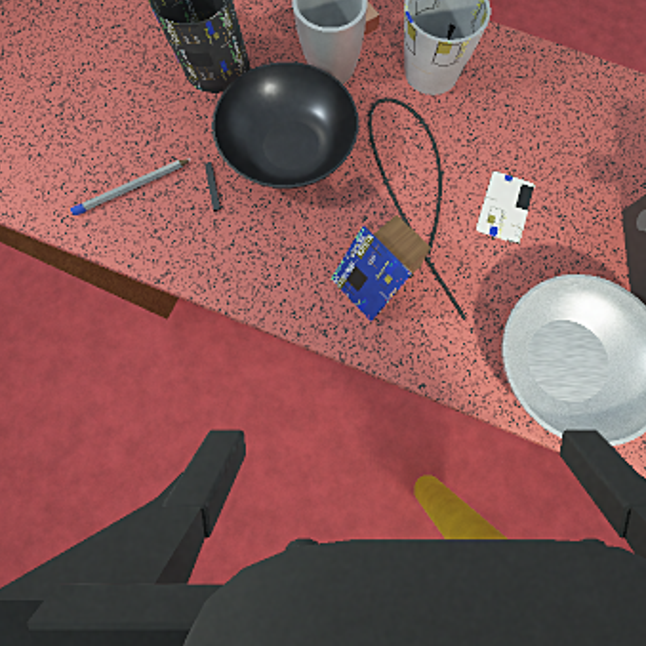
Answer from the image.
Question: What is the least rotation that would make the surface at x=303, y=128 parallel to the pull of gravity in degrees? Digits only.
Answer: 88

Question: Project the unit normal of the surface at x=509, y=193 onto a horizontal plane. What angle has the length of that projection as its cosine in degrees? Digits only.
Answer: 90

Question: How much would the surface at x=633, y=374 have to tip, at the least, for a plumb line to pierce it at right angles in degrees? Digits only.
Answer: 36

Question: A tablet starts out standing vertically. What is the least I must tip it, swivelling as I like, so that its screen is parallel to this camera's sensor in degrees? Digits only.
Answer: 79

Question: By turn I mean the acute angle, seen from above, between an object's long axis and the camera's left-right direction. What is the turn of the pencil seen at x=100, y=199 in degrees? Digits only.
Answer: 28

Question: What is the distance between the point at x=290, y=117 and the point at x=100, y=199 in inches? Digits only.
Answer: 9.7

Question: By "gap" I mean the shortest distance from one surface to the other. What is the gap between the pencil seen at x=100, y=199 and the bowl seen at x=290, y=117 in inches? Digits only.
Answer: 2.1

